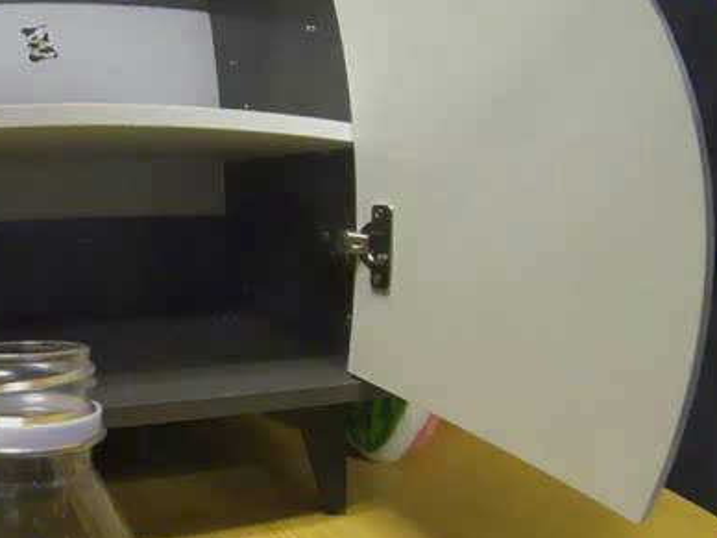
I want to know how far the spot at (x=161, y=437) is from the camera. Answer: I'd estimate 526 millimetres.
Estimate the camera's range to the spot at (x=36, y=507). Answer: Estimated at 87 millimetres.
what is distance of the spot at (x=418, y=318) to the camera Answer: The spot at (x=418, y=318) sits about 379 millimetres away.
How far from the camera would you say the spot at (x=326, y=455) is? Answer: The depth is 434 millimetres.
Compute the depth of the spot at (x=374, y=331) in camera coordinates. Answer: 413 millimetres, roughly.
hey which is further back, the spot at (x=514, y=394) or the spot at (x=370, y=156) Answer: The spot at (x=370, y=156) is further away.
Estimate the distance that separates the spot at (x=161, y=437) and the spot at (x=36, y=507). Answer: My estimate is 476 millimetres.
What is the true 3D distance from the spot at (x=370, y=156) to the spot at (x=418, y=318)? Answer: The distance is about 129 millimetres.
